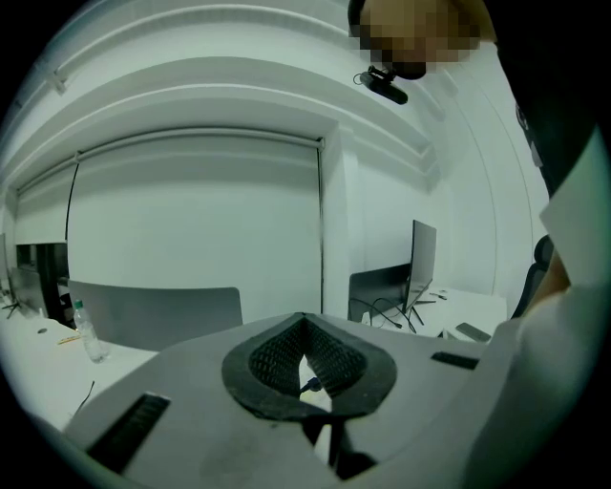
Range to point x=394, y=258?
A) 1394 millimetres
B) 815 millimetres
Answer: B) 815 millimetres
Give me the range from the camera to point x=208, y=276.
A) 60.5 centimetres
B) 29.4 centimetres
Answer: A) 60.5 centimetres
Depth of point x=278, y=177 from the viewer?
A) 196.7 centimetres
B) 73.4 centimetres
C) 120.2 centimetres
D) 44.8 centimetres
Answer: B) 73.4 centimetres
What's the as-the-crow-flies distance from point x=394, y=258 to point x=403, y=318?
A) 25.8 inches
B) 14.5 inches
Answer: B) 14.5 inches
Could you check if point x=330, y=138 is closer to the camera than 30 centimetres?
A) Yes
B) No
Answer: B) No
